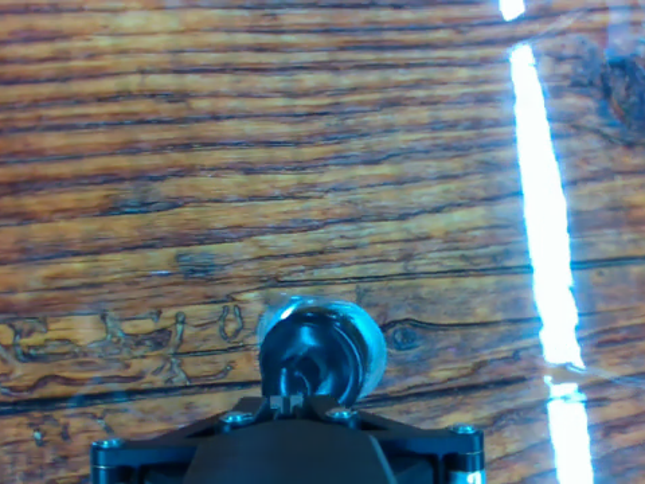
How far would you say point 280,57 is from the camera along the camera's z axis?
1.542 feet

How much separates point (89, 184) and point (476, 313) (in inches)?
12.70

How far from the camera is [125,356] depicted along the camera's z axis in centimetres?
42.6

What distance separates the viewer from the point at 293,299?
1.529 ft

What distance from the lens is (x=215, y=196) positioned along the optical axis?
45.1 cm

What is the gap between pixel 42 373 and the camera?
409mm

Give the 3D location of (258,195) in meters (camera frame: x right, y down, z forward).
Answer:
(-0.049, -0.035, 0.461)

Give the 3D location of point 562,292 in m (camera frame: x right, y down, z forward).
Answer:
(0.208, 0.044, 0.540)

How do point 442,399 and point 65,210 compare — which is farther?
point 442,399

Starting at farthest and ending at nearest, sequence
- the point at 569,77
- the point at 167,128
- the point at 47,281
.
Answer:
the point at 569,77 > the point at 167,128 > the point at 47,281

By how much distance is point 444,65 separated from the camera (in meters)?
0.514

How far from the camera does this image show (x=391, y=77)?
49.9cm

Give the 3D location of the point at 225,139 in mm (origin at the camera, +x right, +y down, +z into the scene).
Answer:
(-73, -77, 454)

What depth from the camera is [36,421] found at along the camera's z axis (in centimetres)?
40.6

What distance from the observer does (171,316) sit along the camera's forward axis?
0.437m

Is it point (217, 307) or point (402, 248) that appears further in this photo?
point (402, 248)

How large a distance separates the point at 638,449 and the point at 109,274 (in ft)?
1.584

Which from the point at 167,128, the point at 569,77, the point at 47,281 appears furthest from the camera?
the point at 569,77

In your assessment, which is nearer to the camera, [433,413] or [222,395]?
[222,395]

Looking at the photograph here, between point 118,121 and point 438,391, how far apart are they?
326 millimetres

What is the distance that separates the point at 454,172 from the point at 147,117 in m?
0.251

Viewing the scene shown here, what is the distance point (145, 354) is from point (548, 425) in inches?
13.55

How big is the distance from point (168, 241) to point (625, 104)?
1.398ft
